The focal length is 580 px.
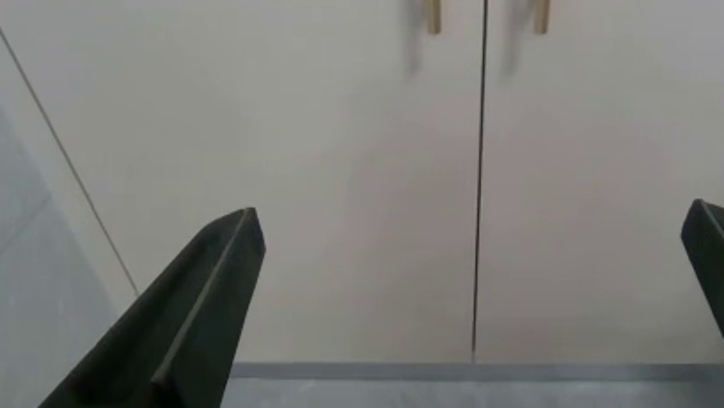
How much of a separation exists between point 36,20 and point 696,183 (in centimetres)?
60.8

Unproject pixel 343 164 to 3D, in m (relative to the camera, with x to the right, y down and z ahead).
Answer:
(-0.018, -0.038, 0.581)

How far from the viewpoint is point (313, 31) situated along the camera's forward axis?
0.497 m

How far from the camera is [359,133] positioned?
1.822ft

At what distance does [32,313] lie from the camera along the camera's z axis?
2.052 ft

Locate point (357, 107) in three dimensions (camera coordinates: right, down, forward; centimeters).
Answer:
(-0.3, -8.6, 53.7)

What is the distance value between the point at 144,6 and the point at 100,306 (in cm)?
39.4

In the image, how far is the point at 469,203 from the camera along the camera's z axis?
592 millimetres

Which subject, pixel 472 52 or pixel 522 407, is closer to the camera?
pixel 472 52

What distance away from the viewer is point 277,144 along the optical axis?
0.575m

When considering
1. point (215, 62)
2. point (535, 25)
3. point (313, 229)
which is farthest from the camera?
point (313, 229)

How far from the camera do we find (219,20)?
1.651ft

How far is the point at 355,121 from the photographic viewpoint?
547 mm

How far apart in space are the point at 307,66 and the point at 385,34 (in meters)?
0.074

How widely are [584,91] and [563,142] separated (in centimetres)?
5.4

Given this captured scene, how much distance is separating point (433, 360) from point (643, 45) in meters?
0.482

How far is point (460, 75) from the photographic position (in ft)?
1.653

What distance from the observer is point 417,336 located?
74.3 centimetres

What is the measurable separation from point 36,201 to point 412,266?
1.293ft

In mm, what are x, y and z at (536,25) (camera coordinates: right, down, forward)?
(133, -136, 443)

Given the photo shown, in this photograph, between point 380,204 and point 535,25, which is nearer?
point 535,25

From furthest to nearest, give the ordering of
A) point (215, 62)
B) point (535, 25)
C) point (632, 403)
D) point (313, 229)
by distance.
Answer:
point (632, 403) > point (313, 229) > point (215, 62) > point (535, 25)

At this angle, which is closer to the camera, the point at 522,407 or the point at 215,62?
the point at 215,62
